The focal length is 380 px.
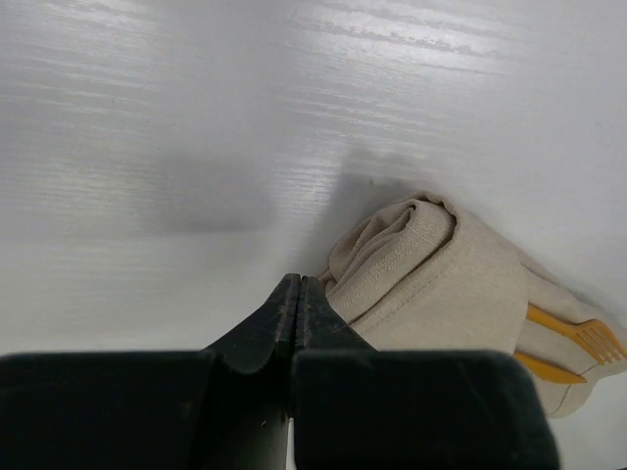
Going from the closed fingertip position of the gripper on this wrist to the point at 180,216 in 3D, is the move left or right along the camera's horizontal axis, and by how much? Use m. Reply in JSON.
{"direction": "left", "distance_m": 0.049}

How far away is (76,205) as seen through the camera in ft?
0.464

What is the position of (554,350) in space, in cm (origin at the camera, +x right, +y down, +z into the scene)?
(15.5, 7.1, 24.7)

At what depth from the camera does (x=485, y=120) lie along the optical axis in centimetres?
16.8

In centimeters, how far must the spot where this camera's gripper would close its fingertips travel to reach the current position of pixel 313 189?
4.1

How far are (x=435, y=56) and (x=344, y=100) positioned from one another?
4.0cm

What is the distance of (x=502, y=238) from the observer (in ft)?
0.592

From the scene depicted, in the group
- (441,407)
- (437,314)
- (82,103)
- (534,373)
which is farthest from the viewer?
(534,373)

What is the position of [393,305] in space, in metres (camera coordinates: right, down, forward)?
(0.034, 0.029, 0.171)

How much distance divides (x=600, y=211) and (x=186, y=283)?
0.750 ft

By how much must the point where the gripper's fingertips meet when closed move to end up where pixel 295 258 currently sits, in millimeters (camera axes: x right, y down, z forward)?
(-4, -8, 30)

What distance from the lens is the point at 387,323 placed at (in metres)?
0.178

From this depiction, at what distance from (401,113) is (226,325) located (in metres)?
0.127

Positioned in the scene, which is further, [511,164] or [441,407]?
[511,164]

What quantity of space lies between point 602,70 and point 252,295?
0.189m

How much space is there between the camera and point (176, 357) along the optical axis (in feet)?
0.112

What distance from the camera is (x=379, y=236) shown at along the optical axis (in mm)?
158

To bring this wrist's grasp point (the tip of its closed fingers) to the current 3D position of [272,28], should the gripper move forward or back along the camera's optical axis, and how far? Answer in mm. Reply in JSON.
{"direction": "back", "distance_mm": 21}

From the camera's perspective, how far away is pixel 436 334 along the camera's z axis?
19.3 centimetres

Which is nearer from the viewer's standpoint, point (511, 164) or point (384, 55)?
point (384, 55)

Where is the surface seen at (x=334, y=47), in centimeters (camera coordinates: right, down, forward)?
(0.7, -6.9, 13.7)

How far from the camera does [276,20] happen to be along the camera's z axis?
128mm

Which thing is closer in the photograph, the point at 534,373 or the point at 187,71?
the point at 187,71

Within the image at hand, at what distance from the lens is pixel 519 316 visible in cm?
19.3

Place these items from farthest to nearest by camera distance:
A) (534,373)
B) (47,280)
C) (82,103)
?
(534,373)
(47,280)
(82,103)

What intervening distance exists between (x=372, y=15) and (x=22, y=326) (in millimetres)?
187

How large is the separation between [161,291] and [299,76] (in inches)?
4.24
